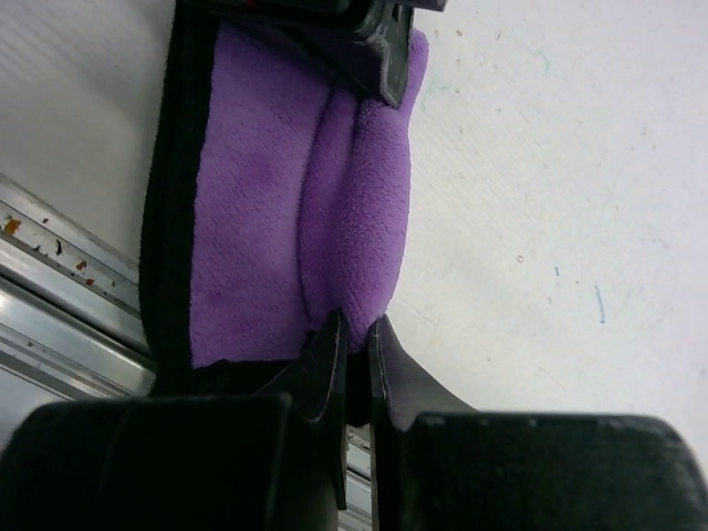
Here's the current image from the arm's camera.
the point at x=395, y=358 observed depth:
0.101 meters
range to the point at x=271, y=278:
0.161 meters
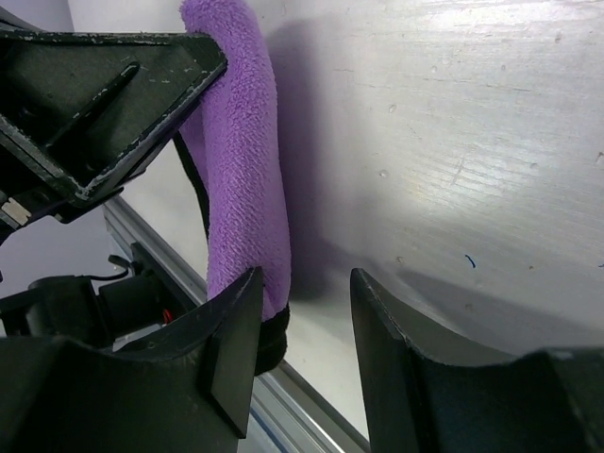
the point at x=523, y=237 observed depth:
0.112 meters
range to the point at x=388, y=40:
0.131 meters
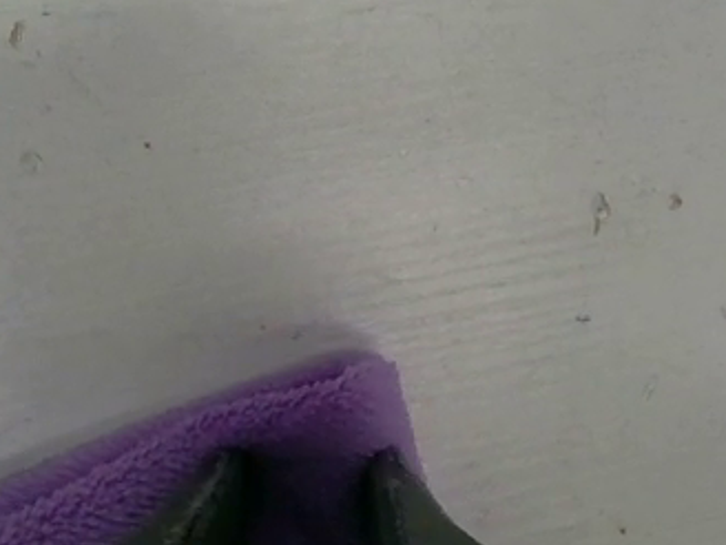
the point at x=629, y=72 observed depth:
0.152 meters
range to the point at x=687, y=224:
0.162 meters
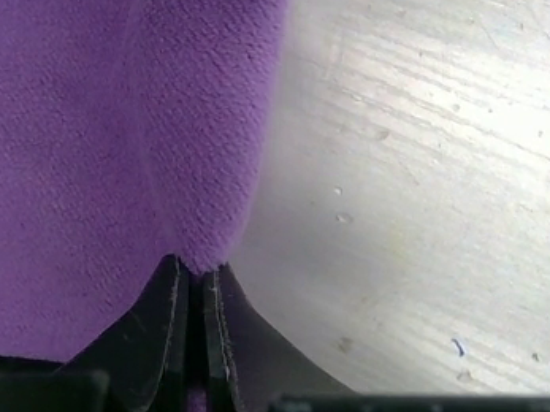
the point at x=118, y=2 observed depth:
0.162 meters
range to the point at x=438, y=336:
0.178 meters
